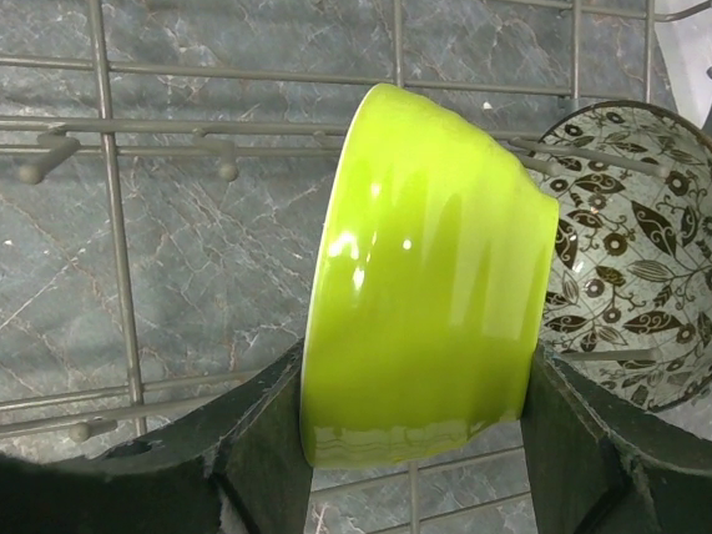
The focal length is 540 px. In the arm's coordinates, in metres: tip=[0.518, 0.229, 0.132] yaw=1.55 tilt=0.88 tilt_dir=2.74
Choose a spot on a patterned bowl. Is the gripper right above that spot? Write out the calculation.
Patterned bowl: at (661, 270)
Spot straight below the gripper: (420, 345)
Gap right in the image ≈ 0.133 m
Gap up in the image ≈ 0.016 m
Image right, in the arm's axes = (cos(yaw), sin(yaw)) = (cos(1.55), sin(1.55)) = (0.021, 1.000)
Image up, in the arm's axes = (-sin(yaw), cos(yaw)) = (-1.000, 0.021)
Move = gap right × image right + gap up × image up = 0.133 × (0.021, 1.000) + 0.016 × (-1.000, 0.021) = (-0.013, 0.133) m
New position = tip + move = (0.518, 0.229) + (-0.013, 0.133) = (0.505, 0.362) m
Distance to move = √((-0.013)² + 0.133²) = 0.134 m
Lined up (within 0.02 m)? 0.134 ≥ 0.02, so no
